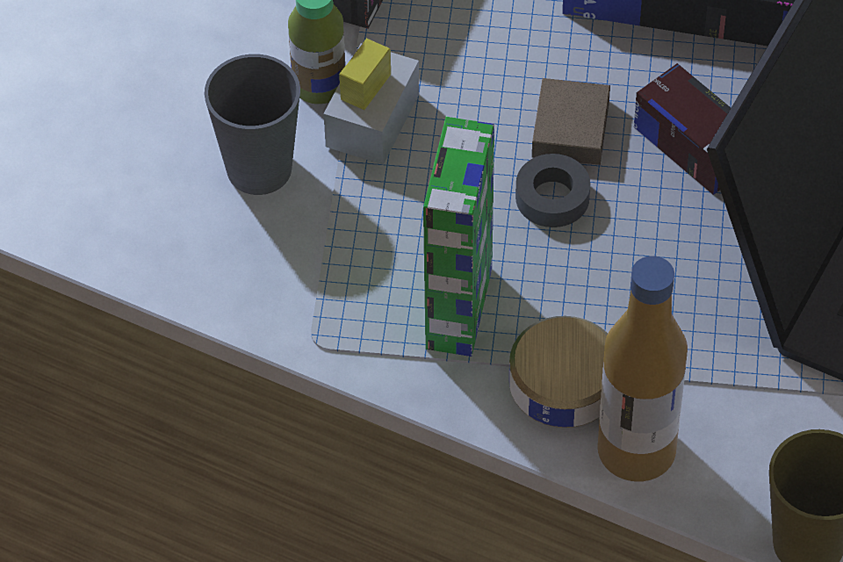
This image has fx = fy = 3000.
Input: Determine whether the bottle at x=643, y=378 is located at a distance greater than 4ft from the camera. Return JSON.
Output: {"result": true}
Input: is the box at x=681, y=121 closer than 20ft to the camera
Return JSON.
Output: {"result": true}
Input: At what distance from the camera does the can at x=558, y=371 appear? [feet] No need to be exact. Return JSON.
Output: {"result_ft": 7}
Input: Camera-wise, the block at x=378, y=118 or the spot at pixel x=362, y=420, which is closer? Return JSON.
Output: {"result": "block at x=378, y=118"}
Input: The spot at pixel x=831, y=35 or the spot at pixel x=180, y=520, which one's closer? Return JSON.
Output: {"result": "spot at pixel x=831, y=35"}
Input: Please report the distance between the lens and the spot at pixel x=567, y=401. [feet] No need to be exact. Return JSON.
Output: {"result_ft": 7}
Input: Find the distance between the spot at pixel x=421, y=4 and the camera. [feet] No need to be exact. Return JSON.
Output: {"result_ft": 8}
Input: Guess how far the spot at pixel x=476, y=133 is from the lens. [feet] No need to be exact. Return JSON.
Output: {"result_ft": 7}
